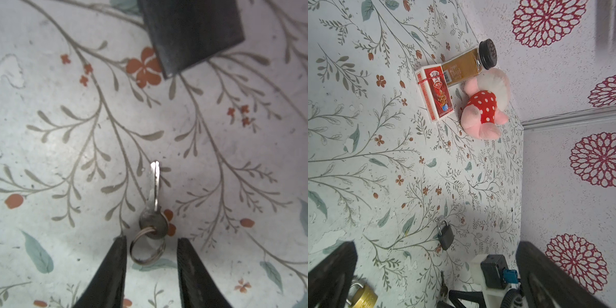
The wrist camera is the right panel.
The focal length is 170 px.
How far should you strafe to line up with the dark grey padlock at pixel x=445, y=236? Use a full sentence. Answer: Seen from the wrist camera, the dark grey padlock at pixel x=445, y=236 is offset from the fingertips by 1.9cm to the right.
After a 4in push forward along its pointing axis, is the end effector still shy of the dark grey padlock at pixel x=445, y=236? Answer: yes
